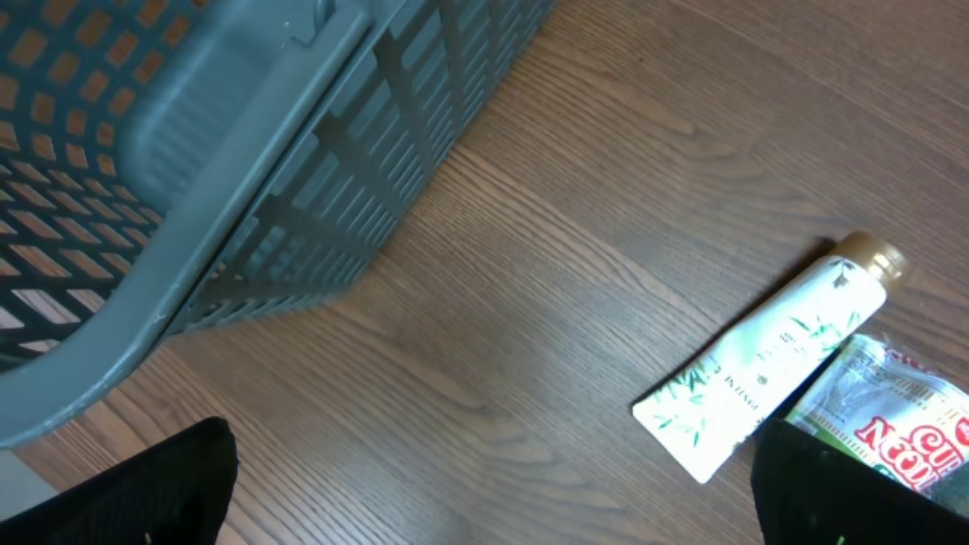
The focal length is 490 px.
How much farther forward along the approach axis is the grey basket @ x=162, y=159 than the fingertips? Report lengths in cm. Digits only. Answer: 33.0
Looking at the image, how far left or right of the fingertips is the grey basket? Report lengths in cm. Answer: 26.6 left
